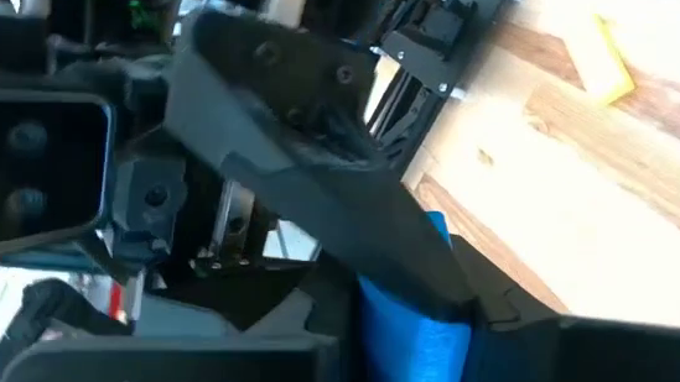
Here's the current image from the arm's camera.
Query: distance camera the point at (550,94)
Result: 333 millimeters
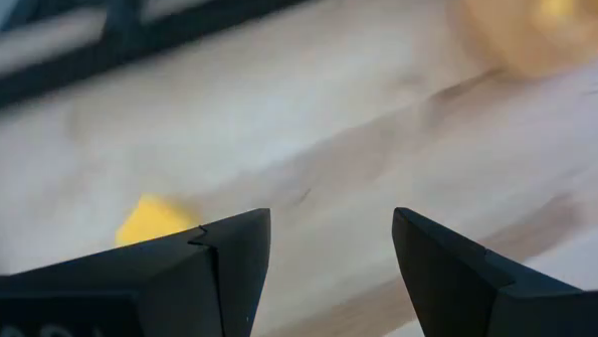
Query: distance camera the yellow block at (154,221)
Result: 187 millimeters
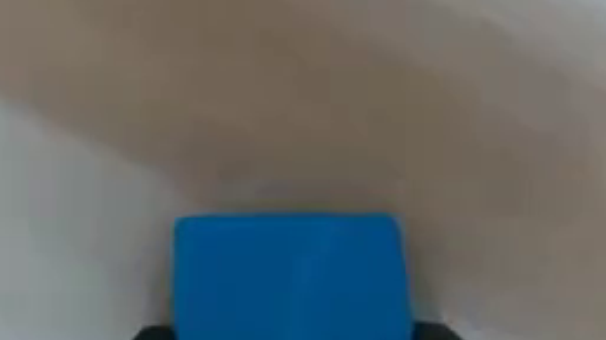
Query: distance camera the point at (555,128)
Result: 113 millimeters
